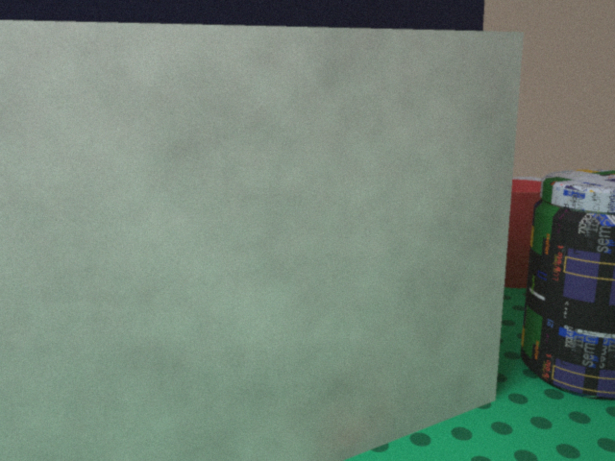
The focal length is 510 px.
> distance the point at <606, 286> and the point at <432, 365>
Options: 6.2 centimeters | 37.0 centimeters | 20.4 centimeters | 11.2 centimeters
11.2 centimeters
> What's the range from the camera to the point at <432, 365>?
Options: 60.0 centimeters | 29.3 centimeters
29.3 centimeters
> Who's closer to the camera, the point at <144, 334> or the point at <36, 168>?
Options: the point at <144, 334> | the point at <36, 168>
the point at <36, 168>
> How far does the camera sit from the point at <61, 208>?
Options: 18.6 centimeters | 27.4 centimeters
18.6 centimeters
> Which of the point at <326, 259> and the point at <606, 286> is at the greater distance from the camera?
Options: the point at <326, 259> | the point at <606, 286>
the point at <606, 286>
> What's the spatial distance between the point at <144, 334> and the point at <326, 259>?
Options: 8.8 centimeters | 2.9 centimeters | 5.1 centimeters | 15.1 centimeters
8.8 centimeters
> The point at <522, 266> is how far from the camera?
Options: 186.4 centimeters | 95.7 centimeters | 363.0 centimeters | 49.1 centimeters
49.1 centimeters
